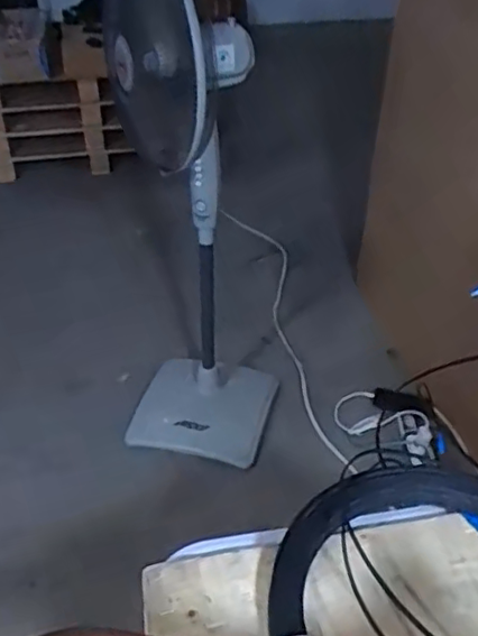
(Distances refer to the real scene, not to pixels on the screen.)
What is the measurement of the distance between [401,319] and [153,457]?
3.037ft

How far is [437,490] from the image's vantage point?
0.717m

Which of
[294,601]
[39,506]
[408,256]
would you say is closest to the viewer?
[294,601]

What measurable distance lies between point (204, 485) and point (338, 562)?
1.166 meters

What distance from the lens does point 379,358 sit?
2262mm

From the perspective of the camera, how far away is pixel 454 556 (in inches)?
26.67

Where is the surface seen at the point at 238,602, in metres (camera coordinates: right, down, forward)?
(-0.001, 0.278, 0.647)

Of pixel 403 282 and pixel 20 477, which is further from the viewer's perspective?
pixel 403 282

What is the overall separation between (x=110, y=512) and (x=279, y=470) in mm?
473

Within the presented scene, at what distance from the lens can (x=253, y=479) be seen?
180.5cm

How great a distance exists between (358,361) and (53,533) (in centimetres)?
112.7

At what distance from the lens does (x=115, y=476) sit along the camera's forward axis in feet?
5.993

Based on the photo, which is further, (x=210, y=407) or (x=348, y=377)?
(x=348, y=377)

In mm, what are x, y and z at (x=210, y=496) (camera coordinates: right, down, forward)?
(-77, 483, 1793)

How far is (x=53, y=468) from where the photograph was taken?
182.8 centimetres

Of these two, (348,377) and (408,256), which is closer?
(408,256)

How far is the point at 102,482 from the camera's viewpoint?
5.985 ft

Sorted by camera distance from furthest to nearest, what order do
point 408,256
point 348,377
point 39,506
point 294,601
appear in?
point 348,377
point 408,256
point 39,506
point 294,601

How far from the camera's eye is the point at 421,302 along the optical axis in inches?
81.11

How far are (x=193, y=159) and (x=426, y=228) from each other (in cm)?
82.1

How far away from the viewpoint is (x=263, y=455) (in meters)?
1.847

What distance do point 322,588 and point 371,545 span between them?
0.076m

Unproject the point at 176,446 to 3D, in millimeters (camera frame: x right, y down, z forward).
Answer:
(-176, 365, 1870)
